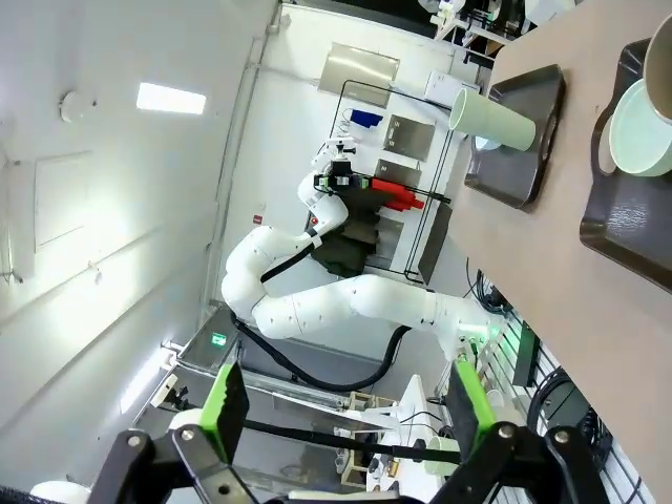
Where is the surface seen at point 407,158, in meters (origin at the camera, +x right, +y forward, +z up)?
(0.774, 4.147, 1.197)

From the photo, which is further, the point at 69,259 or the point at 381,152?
the point at 381,152

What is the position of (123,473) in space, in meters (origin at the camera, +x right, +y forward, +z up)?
(-0.052, 0.071, -0.050)

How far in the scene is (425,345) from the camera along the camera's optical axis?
3518 mm

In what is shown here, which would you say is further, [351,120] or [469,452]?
[351,120]

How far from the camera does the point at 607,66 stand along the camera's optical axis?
42.1cm

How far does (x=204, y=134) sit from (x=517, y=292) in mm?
3346

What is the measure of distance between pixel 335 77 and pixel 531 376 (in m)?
4.01

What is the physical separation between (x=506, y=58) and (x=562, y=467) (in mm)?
1076

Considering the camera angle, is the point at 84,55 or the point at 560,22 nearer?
the point at 560,22

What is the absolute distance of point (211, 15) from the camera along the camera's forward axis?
8.088 feet

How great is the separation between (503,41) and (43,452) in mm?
4480

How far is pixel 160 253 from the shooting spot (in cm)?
309.4

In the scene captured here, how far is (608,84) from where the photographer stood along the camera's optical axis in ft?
1.37

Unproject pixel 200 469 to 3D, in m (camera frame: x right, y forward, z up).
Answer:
(-0.033, 0.078, -0.049)

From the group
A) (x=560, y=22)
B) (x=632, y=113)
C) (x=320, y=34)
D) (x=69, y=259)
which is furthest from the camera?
(x=320, y=34)

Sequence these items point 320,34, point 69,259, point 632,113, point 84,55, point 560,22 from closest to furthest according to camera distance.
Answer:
1. point 632,113
2. point 560,22
3. point 84,55
4. point 69,259
5. point 320,34

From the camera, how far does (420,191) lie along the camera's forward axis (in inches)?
166.76

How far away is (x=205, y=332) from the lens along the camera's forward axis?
180.01 inches

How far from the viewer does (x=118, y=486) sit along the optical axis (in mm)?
67

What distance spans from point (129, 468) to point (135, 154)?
2.66m

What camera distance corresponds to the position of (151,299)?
10.383 feet

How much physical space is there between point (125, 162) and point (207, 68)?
1.25 metres
